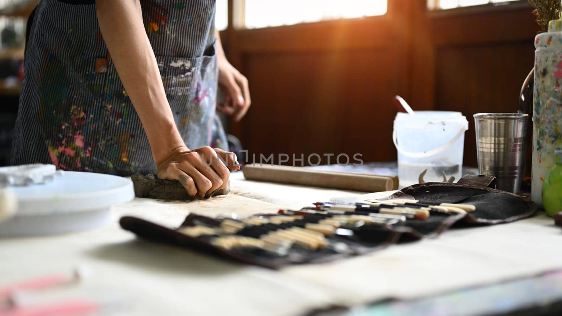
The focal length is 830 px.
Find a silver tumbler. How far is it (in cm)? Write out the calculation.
Position in the image: (502, 147)
Edge pixels: (497, 113), (507, 191)
Apparent size = √((507 − 497)² + (191 − 113)²) = 79 px
True size ≈ 15.1 cm
Distance = focal length × true size / apparent size = 830 × 15.1 / 79 = 158.6 cm
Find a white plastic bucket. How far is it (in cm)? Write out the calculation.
Position in the image: (429, 145)
Edge pixels: (399, 180), (458, 112)
Apparent size = √((458 − 399)² + (180 − 112)²) = 90 px
True size ≈ 19.2 cm
Distance = focal length × true size / apparent size = 830 × 19.2 / 90 = 177.1 cm
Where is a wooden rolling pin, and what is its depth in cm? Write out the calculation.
Position in the image: (319, 178)
Edge pixels: (243, 171), (397, 185)
Apparent size = √((397 − 243)² + (185 − 171)²) = 155 px
True size ≈ 33.0 cm
Distance = focal length × true size / apparent size = 830 × 33.0 / 155 = 176.7 cm
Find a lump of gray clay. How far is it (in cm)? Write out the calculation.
Position in the image: (164, 189)
Edge pixels: (133, 185), (227, 193)
Apparent size = √((227 − 133)² + (193 − 185)²) = 94 px
True size ≈ 18.4 cm
Distance = focal length × true size / apparent size = 830 × 18.4 / 94 = 162.5 cm
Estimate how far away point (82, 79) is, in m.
1.865
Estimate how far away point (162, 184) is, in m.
1.616
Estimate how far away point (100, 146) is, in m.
1.905
